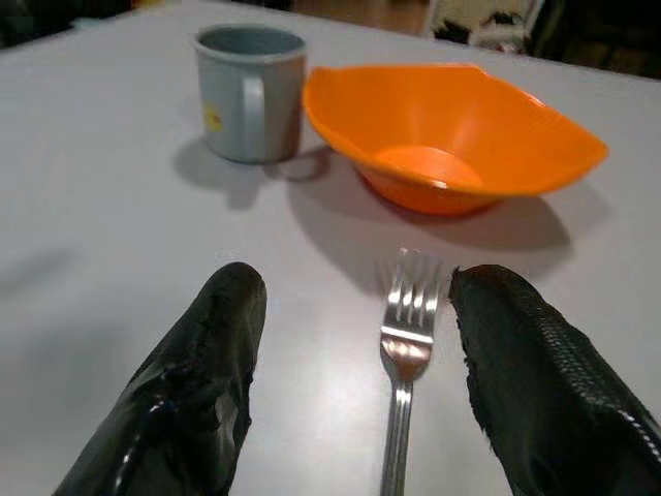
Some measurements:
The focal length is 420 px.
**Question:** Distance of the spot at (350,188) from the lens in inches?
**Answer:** 11.2

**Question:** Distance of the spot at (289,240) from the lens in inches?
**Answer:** 9.6

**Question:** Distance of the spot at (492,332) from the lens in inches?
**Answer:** 3.1

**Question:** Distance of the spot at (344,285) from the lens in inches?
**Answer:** 8.8

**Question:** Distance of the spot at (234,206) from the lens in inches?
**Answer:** 10.3

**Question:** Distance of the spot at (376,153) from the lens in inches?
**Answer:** 12.5

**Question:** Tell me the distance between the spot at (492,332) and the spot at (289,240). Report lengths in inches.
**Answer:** 6.9

